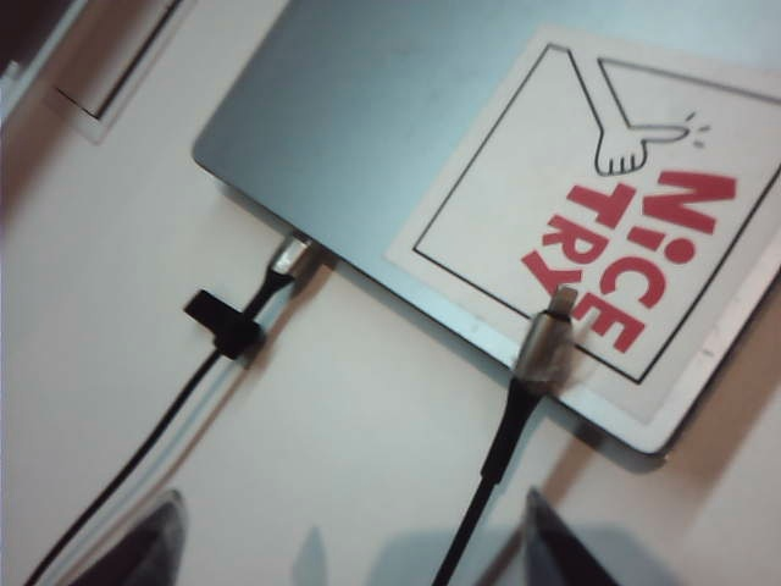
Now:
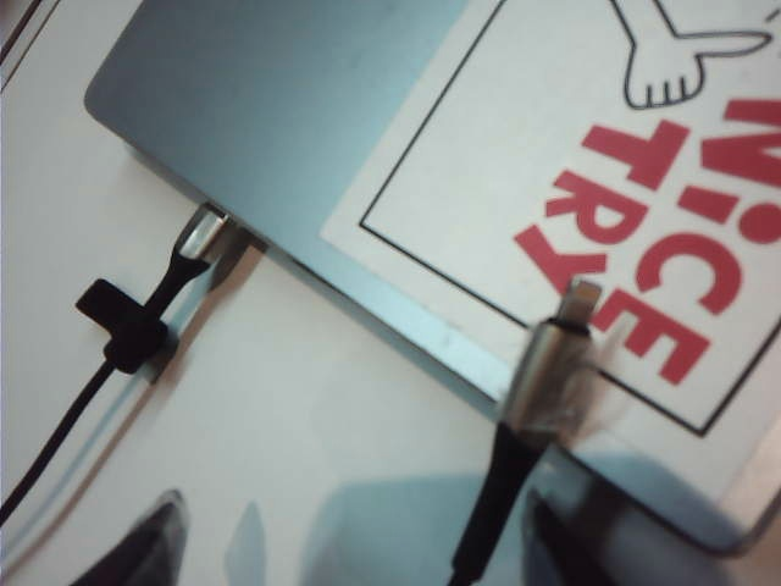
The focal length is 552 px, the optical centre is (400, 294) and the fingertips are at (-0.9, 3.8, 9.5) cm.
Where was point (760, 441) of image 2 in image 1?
[674, 384]
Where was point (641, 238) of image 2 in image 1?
[604, 260]
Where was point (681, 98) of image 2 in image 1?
[631, 169]
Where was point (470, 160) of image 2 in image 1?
[491, 206]
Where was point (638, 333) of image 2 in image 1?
[601, 321]
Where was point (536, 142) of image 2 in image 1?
[536, 195]
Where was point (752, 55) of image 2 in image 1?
[677, 142]
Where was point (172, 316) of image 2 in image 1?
[263, 318]
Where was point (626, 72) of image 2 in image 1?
[596, 150]
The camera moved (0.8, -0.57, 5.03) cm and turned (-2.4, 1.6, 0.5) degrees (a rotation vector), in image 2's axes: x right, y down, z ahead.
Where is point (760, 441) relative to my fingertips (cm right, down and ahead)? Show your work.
Same point in image 1: (674, 384)
Lens distortion: small
Without the rotation = (674, 384) rotated by (2.4, -1.6, -0.5) degrees = (654, 357)
Parallax in x = 654 - 760 = -106 px
Pixels from centre = 654 - 400 = 254 px
Depth = (focal length × move right - pixels from centre × move ahead) / parallax = (552 × 0.8 - 254 × 5.03) / (-106) = (441.6 - 1277.62) / (-106) = -836.02 / (-106) = 7.9 cm
Right of the camera = (x - centre x) × depth / focal length = (760 - 400) × 7.9 / 552 = 5.2 cm
Down from the camera = (y - centre y) × depth / focal length = (441 - 294) × 7.9 / 552 = 2.1 cm
Offset = (right, down, depth) - fingertips = (5.2, 2.1, 7.9) - (-0.9, 3.8, 9.5) = (6.1, -1.7, -1.6) cm
Between the fingers? no
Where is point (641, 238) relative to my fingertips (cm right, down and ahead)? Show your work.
Same point in image 1: (604, 260)
Lens distortion: small
Without the rotation = (604, 260) rotated by (2.4, -1.6, -0.5) degrees = (587, 235)
Parallax in x = 587 - 641 = -54 px
Pixels from centre = 587 - 400 = 187 px
Depth = (focal length × move right - pixels from centre × move ahead) / parallax = (552 × 0.8 - 187 × 5.03) / (-54) = (441.6 - 940.61) / (-54) = -499.01 / (-54) = 9.2 cm
Right of the camera = (x - centre x) × depth / focal length = (641 - 400) × 9.2 / 552 = 4.0 cm
Down from the camera = (y - centre y) × depth / focal length = (238 - 294) × 9.2 / 552 = -0.9 cm
Offset = (right, down, depth) - fingertips = (4.0, -0.9, 9.2) - (-0.9, 3.8, 9.5) = (4.9, -4.7, -0.3) cm
Between the fingers? no
